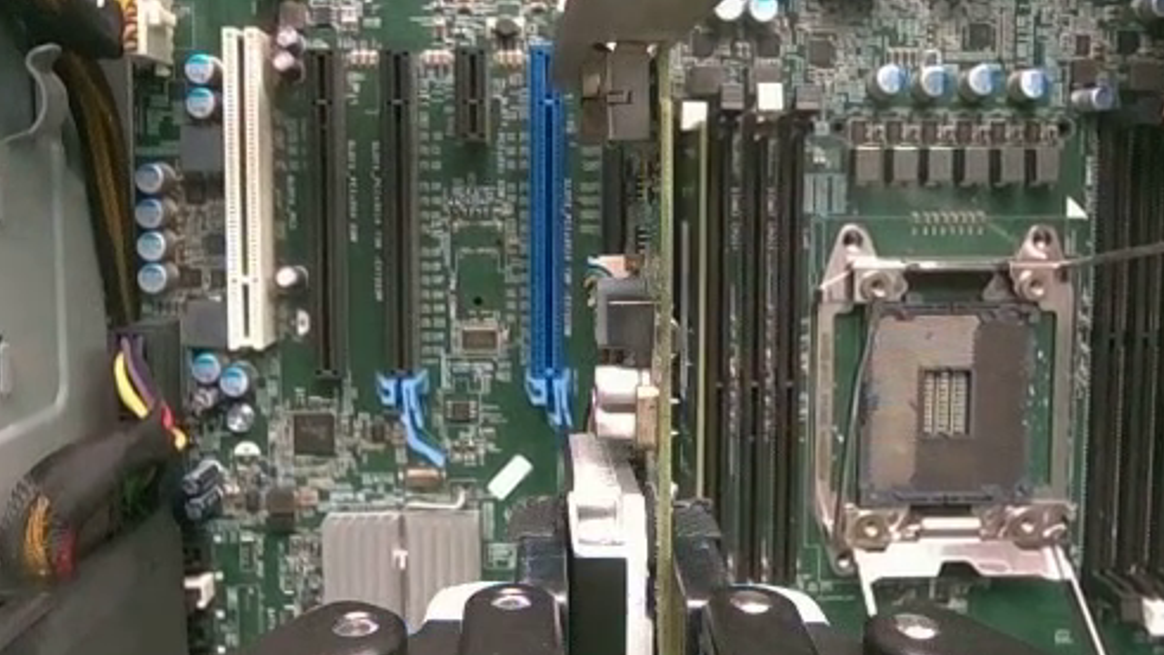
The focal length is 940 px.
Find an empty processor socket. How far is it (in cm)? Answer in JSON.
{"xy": [942, 388], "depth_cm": 27.0}
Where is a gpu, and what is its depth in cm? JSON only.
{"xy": [615, 494], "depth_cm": 14.2}
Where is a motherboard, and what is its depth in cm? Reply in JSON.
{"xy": [453, 281], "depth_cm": 26.4}
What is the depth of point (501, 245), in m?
0.264
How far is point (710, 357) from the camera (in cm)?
26.4
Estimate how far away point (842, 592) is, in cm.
27.2
